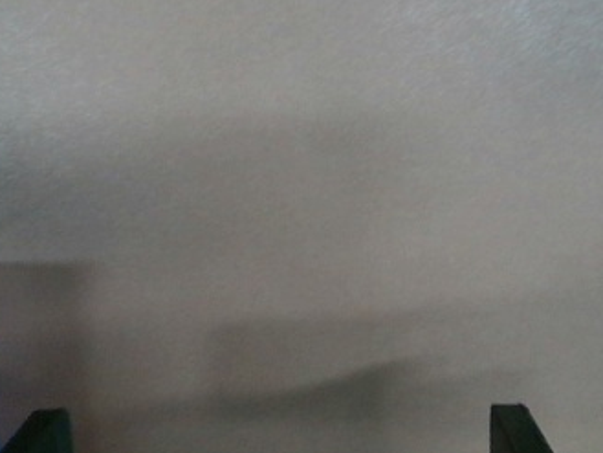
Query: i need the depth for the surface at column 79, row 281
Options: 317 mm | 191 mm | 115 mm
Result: 191 mm
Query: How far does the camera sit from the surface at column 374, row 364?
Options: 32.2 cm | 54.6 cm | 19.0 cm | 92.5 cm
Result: 19.0 cm
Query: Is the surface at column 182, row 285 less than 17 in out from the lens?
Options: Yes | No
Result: Yes
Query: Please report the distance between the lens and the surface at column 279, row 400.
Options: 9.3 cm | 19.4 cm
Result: 19.4 cm
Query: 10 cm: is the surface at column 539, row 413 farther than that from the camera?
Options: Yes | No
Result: Yes
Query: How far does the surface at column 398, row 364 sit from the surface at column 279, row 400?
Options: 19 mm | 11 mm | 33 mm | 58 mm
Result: 33 mm
